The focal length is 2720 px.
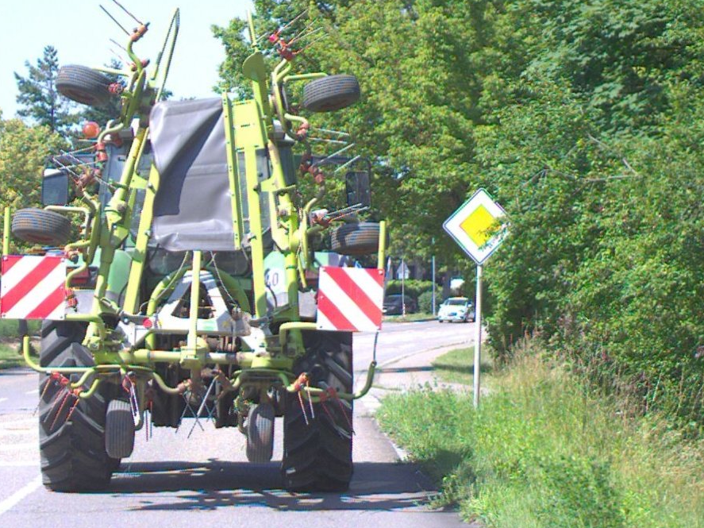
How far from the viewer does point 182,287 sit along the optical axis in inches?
748

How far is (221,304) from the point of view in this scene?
17.7m

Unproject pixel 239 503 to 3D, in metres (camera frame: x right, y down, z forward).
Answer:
(-0.78, 1.65, 18.78)

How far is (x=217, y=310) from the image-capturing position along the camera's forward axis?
19.9 meters

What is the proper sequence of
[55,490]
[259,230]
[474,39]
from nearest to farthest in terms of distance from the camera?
[259,230], [55,490], [474,39]

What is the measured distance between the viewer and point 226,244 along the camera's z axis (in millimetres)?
17316

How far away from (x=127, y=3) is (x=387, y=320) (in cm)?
280

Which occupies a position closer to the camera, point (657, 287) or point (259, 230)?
point (259, 230)

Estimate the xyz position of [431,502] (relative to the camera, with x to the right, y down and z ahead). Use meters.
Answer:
(0.56, 1.66, 19.11)

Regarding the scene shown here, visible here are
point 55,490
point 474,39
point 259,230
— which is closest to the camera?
point 259,230

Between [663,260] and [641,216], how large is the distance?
4.83 ft

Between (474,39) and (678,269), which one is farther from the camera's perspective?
(474,39)

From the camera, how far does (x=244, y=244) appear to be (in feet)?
56.8

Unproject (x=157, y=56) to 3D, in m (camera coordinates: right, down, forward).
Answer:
(-1.32, -1.39, 18.39)

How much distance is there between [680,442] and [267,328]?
5.58 m

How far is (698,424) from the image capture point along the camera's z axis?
915 inches

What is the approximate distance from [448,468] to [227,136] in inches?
224

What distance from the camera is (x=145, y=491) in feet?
66.0

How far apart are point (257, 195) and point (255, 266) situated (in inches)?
96.8

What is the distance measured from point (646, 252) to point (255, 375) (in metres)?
3.91

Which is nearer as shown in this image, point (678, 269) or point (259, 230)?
point (259, 230)

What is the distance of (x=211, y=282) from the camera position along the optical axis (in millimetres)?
18166

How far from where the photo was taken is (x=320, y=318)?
17947mm
